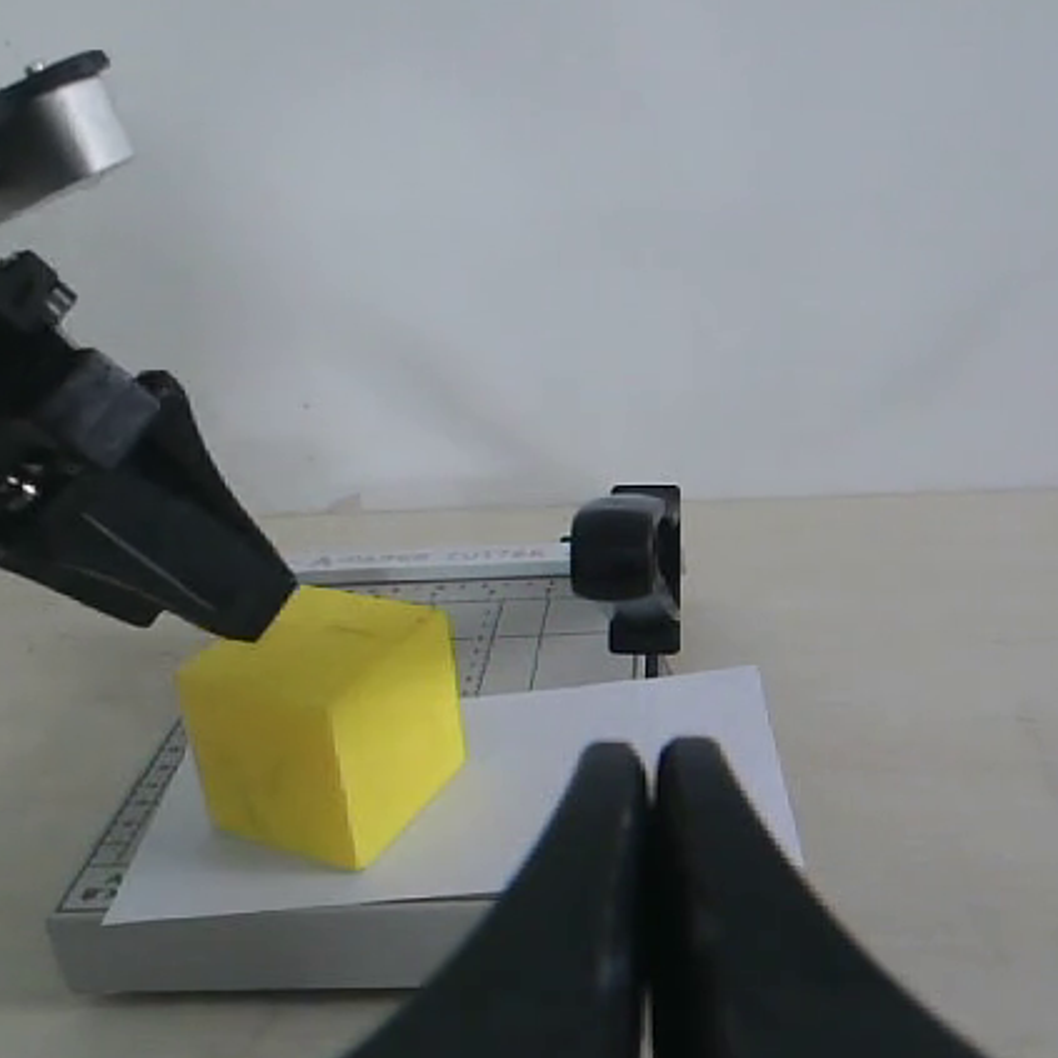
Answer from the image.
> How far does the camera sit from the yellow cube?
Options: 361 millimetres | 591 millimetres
361 millimetres
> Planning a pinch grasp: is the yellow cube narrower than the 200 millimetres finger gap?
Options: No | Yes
Yes
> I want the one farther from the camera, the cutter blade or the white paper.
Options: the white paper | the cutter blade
the white paper
